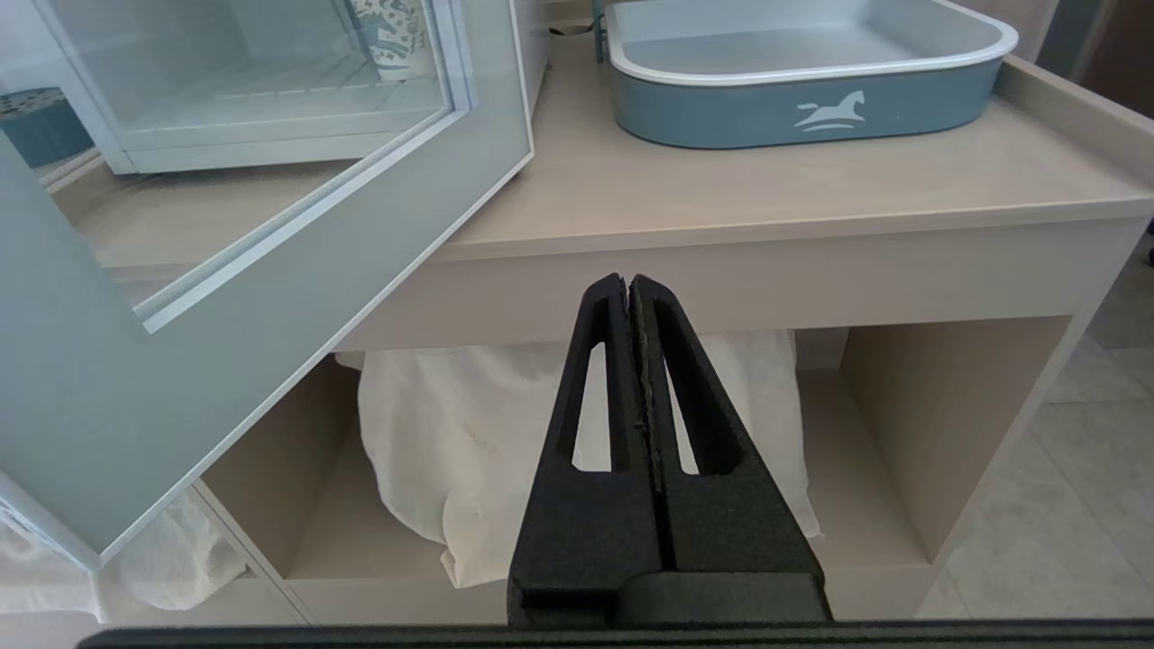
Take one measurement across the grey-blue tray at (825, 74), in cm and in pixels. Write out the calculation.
Actual span ≈ 31.4 cm
Edges: (611, 74), (998, 74)
Span in the image = 998 − 611 = 387 px
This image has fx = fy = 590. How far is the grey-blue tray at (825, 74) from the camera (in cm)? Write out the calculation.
Depth = focal length × actual span ÷ span in the image = 590 × 31.4 ÷ 387 = 47.9 cm
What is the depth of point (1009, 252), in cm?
41.7
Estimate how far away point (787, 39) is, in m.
0.709
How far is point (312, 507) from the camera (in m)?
0.824
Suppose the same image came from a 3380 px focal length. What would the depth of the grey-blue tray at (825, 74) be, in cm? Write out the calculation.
Depth = focal length × actual span ÷ span in the image = 3380 × 31.4 ÷ 387 = 274.2 cm
